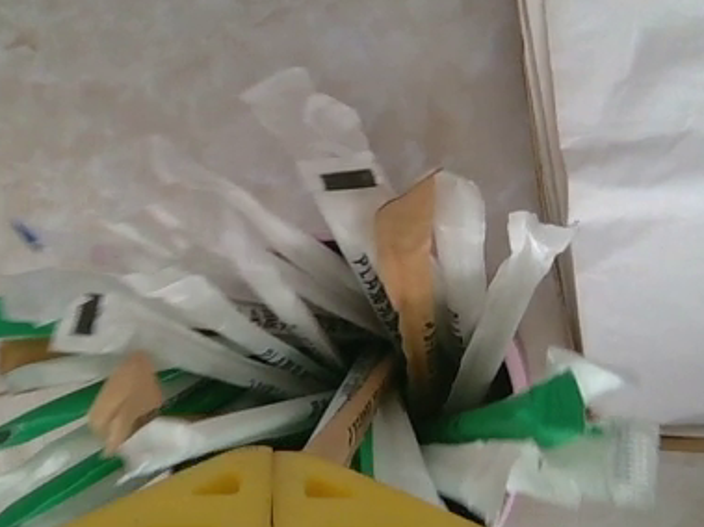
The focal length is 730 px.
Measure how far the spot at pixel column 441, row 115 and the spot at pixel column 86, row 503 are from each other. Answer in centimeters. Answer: 26.2cm
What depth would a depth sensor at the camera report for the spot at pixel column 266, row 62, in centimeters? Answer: 38.4cm
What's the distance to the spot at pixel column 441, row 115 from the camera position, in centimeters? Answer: 36.1cm
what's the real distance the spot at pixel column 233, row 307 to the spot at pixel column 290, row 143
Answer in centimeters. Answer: 4.4cm
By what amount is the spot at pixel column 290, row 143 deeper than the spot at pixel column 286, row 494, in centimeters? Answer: 6.4cm
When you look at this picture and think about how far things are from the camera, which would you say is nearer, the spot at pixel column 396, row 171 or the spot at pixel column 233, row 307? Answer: The spot at pixel column 233, row 307
